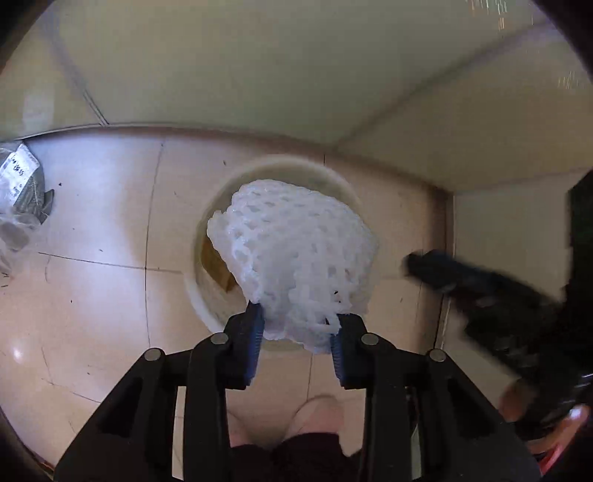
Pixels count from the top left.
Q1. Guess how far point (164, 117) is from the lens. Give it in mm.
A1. about 256 mm

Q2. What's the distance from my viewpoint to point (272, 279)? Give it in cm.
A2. about 11 cm

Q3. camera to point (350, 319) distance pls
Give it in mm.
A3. about 92 mm

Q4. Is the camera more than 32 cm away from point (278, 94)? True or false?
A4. false

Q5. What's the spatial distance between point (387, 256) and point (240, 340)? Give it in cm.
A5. about 37 cm

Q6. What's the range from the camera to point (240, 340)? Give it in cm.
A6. about 8 cm

